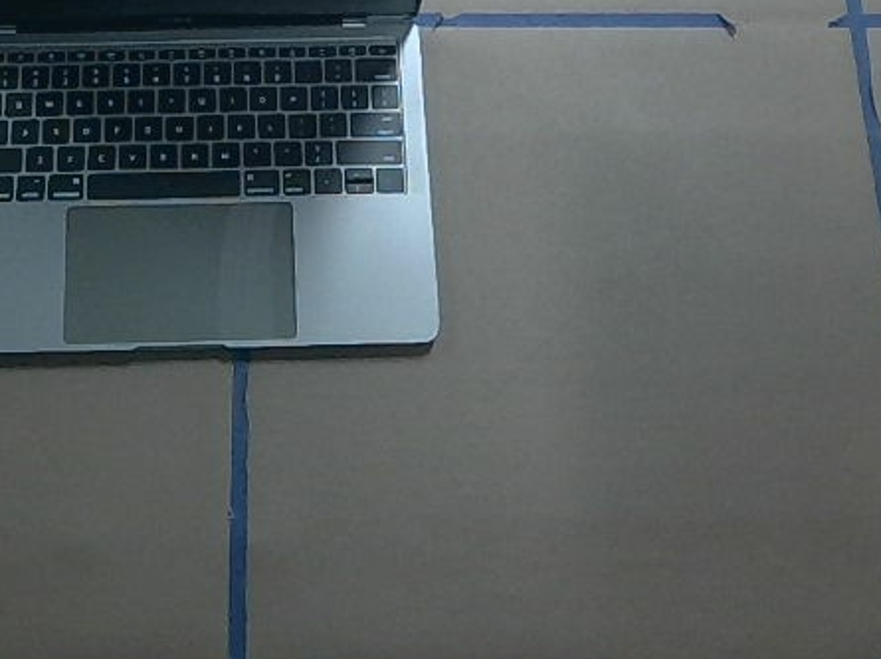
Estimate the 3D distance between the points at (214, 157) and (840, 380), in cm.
39.6
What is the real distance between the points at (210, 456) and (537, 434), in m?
0.190
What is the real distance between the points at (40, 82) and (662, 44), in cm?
39.8
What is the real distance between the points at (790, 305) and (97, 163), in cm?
42.7
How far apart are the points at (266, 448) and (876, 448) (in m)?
0.353
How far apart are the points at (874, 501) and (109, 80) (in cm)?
51.7
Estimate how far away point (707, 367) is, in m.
0.820
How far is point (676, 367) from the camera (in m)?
0.821
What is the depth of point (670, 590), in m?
0.771
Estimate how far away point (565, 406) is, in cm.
81.3
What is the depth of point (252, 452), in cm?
79.7
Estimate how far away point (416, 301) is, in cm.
82.1
